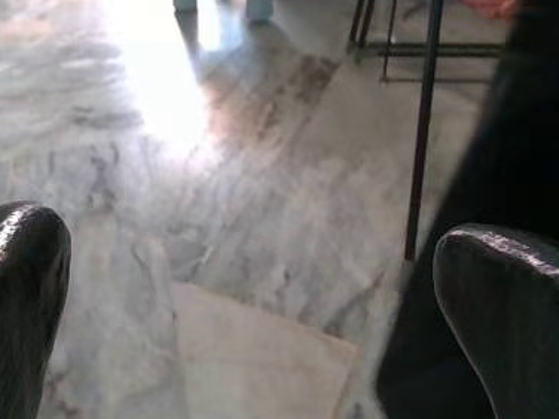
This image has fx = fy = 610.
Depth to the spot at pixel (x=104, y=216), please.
46 inches
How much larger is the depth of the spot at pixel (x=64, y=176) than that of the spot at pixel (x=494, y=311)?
46 inches
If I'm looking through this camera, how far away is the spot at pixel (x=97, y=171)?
50 inches
